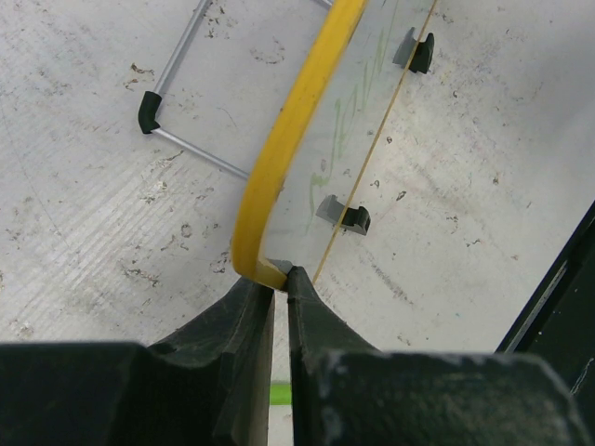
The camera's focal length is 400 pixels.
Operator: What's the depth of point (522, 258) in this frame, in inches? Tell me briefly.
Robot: Roughly 13.9 inches.
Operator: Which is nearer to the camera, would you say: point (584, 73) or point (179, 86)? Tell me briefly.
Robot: I'd say point (179, 86).
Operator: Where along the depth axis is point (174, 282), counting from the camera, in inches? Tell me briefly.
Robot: The camera is 10.4 inches from point (174, 282).
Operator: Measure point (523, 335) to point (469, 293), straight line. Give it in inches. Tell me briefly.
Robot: Roughly 2.9 inches.
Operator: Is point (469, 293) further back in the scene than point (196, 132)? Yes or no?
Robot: yes
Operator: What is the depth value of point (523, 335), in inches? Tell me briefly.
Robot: It's roughly 13.9 inches from the lens.
